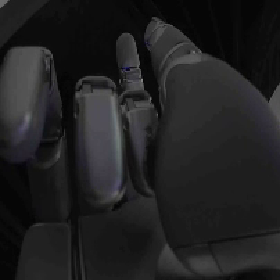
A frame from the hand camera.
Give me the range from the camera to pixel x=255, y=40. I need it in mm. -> It's about 788 mm away.
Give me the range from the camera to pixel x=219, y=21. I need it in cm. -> Roughly 73 cm.
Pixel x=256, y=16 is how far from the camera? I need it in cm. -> About 72 cm.
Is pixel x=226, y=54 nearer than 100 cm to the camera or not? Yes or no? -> Yes
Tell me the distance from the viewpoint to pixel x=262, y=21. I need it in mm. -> About 738 mm.
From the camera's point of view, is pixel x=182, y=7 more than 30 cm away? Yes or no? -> Yes
